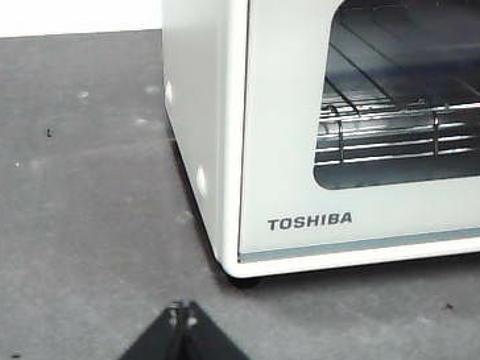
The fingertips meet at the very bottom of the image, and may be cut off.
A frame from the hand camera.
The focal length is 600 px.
What offset, measured in the gripper's frame, separates the fingertips from the cream-white toaster oven? Reply in plain English.
For the jaws to reach the cream-white toaster oven, they need to travel 0.048 m to the right, 0.025 m up and 0.142 m forward.
